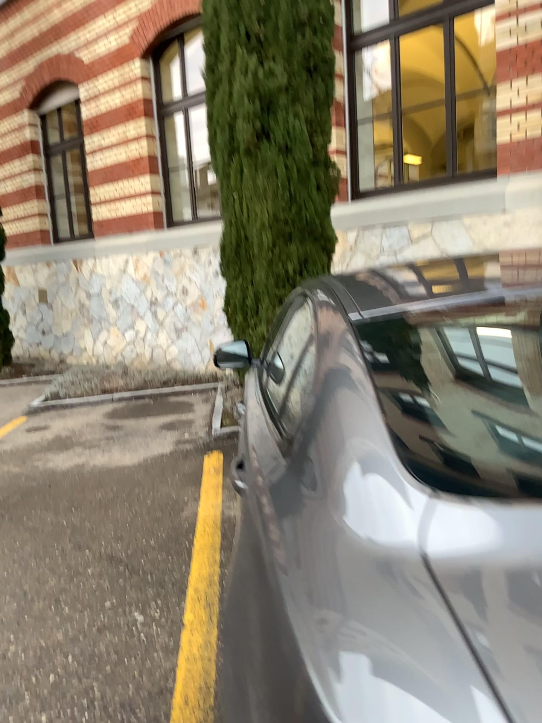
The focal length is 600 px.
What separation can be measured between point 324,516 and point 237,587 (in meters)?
0.36

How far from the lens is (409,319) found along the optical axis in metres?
1.30

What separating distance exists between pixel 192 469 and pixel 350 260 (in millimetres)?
2909

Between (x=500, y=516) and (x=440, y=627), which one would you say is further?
(x=500, y=516)

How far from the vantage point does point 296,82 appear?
479 cm

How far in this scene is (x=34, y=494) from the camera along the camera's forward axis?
13.6ft

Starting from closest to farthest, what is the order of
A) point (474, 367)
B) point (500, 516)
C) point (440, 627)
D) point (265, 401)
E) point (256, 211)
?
point (440, 627), point (500, 516), point (474, 367), point (265, 401), point (256, 211)

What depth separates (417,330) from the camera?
1257 mm

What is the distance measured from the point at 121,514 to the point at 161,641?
4.66 feet

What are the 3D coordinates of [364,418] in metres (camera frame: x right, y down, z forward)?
(0.16, 0.11, 1.04)

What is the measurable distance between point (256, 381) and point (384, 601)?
4.38 ft

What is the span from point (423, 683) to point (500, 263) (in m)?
1.08

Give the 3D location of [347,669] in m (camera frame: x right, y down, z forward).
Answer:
(0.09, 0.35, 0.66)

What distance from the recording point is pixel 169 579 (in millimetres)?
2850

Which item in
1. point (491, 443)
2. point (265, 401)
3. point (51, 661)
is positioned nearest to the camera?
point (491, 443)

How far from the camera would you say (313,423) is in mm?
1192

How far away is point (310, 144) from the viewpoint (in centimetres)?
483

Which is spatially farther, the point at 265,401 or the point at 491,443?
the point at 265,401

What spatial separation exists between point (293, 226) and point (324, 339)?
361 centimetres

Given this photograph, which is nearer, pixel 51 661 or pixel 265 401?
pixel 265 401

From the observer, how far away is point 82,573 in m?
2.96

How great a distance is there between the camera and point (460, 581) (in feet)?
2.30

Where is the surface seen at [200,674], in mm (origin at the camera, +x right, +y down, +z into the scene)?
(-244, 1130, 2104)
